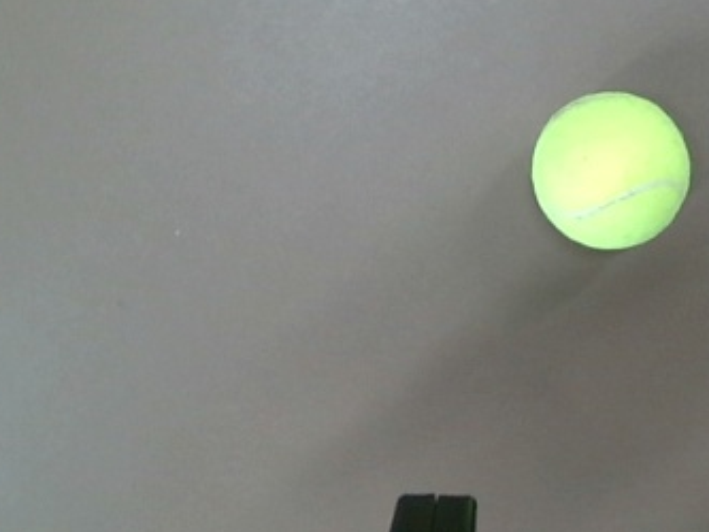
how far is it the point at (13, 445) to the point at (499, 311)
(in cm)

25.2 cm

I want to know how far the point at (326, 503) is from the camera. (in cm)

42.4 cm

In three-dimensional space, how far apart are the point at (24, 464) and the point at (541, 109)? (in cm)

31.1 cm

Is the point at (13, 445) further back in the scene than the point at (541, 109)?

yes

